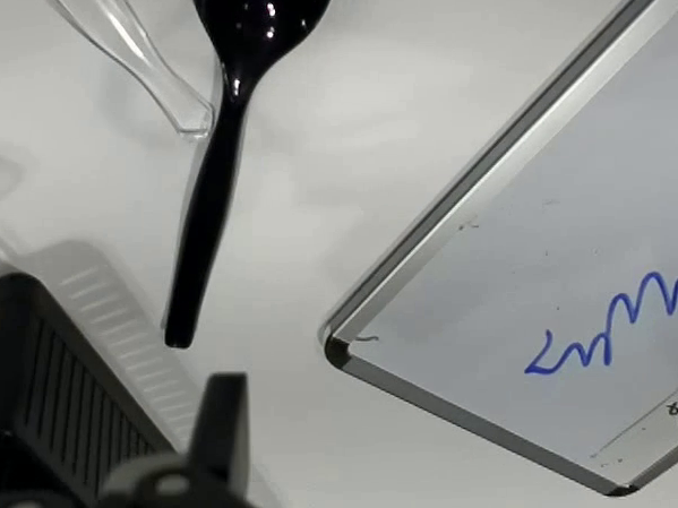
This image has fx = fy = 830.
Between point <290, 320> and point <465, 96>, the one that lies farther from the camera is point <290, 320>.
The nearer to the camera, of point <119, 13> and the silver-framed whiteboard at pixel <669, 218>, is point <119, 13>.
Seen from the camera, point <161, 292> lies at a depth of 0.45 metres.
Along the camera's viewing axis, point <100, 284> is 0.45 metres out.
The camera is separated from point <271, 180> by 0.42 metres.
In camera coordinates, point <462, 89> has a depth of 0.40 metres.
